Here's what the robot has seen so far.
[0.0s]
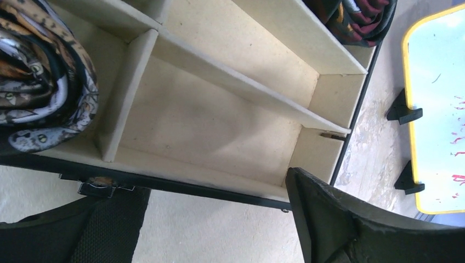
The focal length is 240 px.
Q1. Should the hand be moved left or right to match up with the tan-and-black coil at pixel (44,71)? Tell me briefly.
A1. Left!

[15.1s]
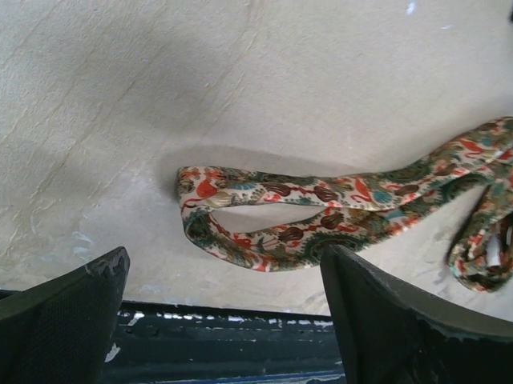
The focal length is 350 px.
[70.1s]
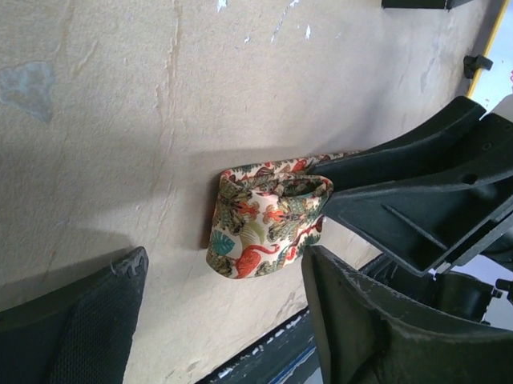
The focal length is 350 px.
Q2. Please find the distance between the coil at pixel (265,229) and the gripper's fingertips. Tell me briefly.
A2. About 0.023 m from the coil at pixel (265,229).

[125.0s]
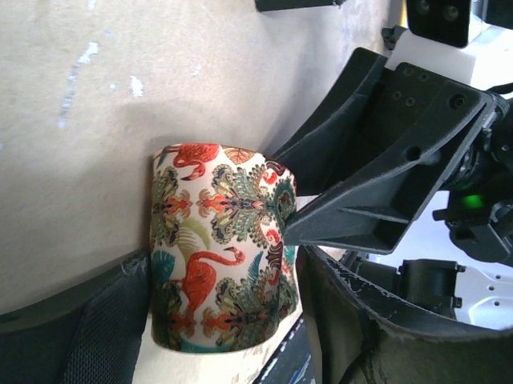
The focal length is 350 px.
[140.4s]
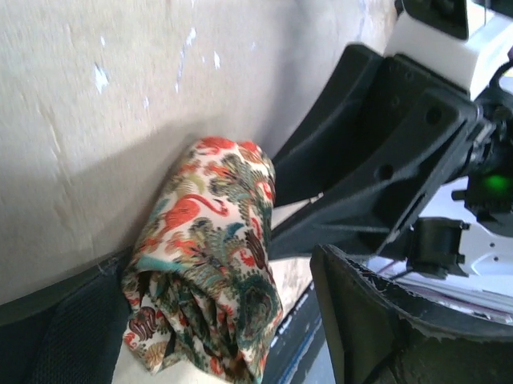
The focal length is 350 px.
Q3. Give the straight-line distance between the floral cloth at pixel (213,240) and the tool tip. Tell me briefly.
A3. Estimated at 0.023 m.

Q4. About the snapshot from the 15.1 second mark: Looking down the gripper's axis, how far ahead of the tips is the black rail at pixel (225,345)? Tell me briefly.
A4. Around 0.011 m to go.

